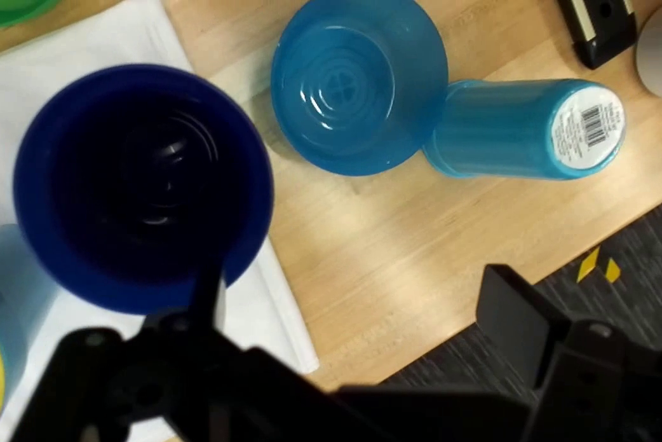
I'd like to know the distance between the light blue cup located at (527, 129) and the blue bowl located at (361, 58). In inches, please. My estimate is 5.2 inches.
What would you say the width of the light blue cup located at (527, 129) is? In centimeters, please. About 5.8 centimeters.
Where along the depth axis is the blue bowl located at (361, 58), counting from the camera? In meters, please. The camera is 0.342 meters from the blue bowl located at (361, 58).
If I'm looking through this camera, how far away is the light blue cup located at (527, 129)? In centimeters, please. That's 26.3 centimeters.
